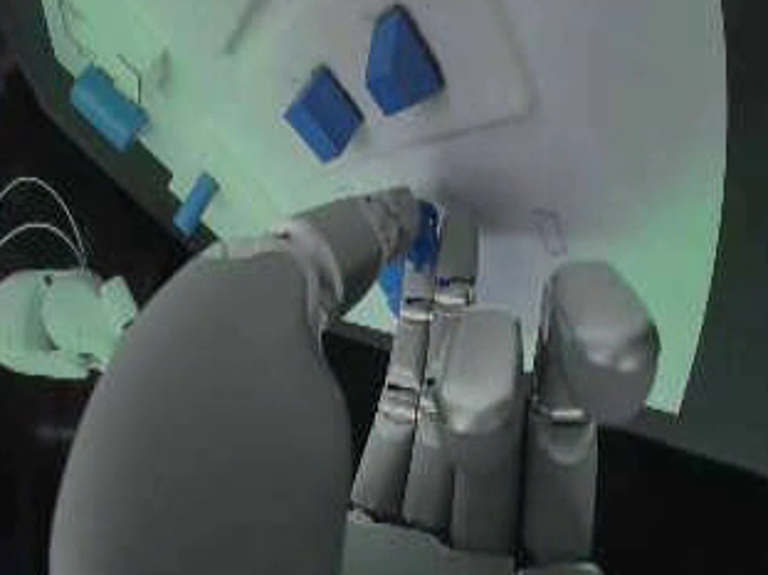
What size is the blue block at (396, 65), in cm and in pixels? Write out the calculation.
Real size ≈ 2.0 cm
Edge pixels: (375, 29), (418, 101)
Size in the image = √((418 - 375)² + (101 - 29)²) = 84 px
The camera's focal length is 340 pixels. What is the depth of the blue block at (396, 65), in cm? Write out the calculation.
Distance from the camera = focal length · real size / size in the image = 340 · 2.0 / 84 = 8.1 cm
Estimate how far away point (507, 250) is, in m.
0.140
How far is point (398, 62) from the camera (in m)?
0.075
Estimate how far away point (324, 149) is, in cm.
11.4
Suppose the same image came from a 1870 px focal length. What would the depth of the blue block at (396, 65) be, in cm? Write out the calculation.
Distance from the camera = focal length · real size / size in the image = 1870 · 2.0 / 84 = 44.5 cm
